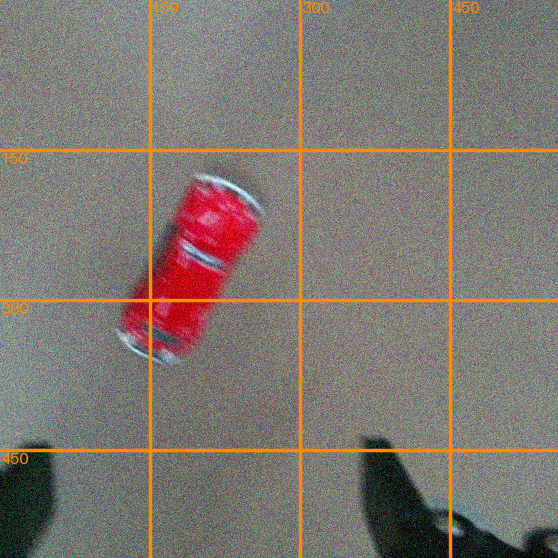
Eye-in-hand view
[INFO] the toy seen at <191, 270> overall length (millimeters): 119
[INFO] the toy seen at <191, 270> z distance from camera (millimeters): 291
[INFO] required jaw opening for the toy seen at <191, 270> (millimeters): 42
